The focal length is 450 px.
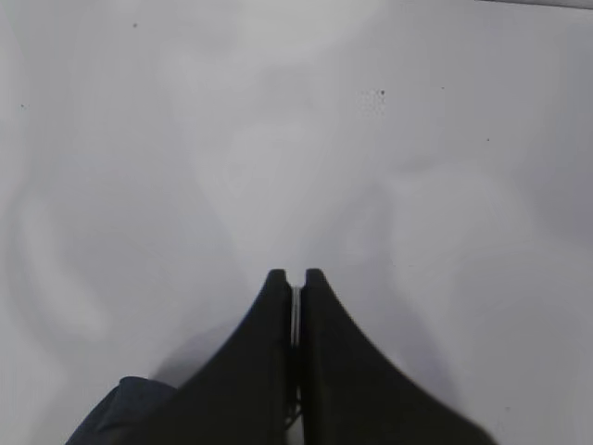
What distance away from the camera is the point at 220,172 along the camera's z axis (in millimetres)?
254

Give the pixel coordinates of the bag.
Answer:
[120, 408]

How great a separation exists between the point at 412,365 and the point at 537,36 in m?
0.184

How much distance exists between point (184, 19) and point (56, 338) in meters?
0.199

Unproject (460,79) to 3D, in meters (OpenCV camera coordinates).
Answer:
(0.088, -0.068, 0.246)

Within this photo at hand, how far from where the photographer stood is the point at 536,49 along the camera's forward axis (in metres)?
0.244

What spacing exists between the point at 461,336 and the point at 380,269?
0.158ft

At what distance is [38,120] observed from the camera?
0.280 m

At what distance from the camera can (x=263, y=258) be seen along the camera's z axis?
0.782 feet

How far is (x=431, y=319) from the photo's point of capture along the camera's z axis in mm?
219

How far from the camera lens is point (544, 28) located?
9.69 inches

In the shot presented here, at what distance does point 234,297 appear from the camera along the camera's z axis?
0.236 metres

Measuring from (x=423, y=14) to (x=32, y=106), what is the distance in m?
0.241

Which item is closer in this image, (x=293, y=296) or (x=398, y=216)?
(x=293, y=296)

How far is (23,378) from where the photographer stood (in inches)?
9.63

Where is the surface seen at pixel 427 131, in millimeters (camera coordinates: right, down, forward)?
(69, -39, 242)

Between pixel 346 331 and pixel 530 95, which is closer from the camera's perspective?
pixel 346 331
